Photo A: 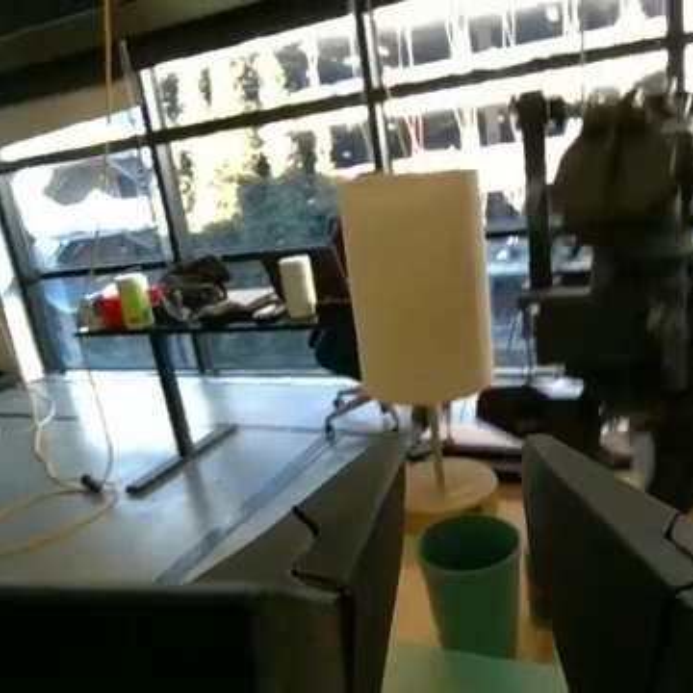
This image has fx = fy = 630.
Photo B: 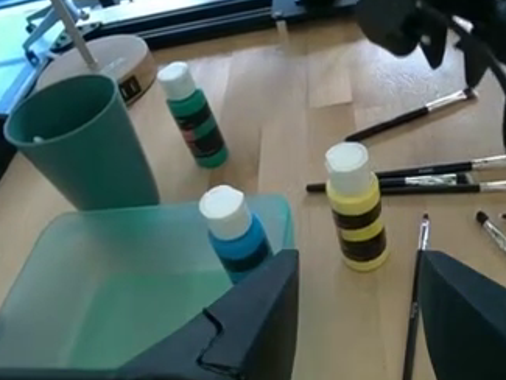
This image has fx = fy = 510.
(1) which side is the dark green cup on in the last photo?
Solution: left
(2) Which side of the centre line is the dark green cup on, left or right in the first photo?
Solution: right
